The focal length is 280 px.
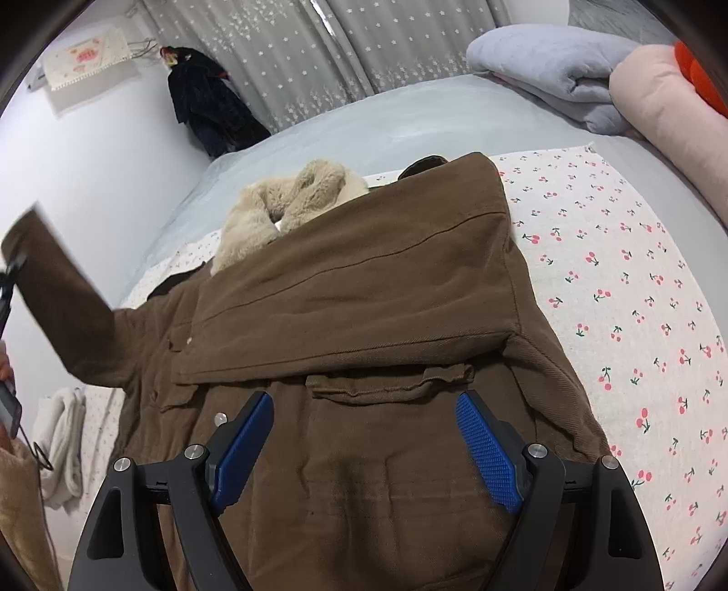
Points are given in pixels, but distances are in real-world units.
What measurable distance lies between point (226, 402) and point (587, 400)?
0.28 metres

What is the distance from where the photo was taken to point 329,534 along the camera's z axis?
13.3 cm

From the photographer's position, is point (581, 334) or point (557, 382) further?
point (581, 334)

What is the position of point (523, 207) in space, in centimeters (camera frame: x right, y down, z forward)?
(18.3, -12.6, 27.0)

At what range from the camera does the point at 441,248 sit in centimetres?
22.2

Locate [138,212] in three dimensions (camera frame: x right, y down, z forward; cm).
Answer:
(-141.5, -64.5, 123.0)

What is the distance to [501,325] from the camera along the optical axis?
16.4cm

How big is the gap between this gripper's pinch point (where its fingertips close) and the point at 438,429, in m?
0.06

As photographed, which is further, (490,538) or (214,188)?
(214,188)

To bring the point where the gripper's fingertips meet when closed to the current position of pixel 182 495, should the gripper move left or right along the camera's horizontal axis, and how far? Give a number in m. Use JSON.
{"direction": "left", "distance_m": 0.048}

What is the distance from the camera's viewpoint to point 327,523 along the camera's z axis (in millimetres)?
138

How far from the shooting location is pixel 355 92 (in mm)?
1499

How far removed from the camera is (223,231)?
1.245 feet

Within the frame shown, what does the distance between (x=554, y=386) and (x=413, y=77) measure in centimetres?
206.4

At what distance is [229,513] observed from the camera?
0.16m

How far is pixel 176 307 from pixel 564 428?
0.45m

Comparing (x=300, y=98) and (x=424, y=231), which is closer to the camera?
(x=424, y=231)

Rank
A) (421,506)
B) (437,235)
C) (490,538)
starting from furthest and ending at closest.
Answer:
(437,235), (421,506), (490,538)

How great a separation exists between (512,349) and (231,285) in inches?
11.66

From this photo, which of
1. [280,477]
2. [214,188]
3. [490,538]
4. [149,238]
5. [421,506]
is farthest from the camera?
[149,238]

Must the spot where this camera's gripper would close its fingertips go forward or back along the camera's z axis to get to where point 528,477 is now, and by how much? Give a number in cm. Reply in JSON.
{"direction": "back", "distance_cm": 6.8}

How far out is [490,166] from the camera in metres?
0.23

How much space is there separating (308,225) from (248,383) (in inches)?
7.17

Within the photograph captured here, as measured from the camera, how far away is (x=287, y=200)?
396 mm

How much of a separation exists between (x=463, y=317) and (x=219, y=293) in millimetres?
277

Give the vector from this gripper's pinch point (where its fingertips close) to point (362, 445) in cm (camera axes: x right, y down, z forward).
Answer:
(-0.3, 4.4, 3.3)

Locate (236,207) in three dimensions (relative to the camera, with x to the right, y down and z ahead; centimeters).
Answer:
(-21.1, -17.9, 40.3)
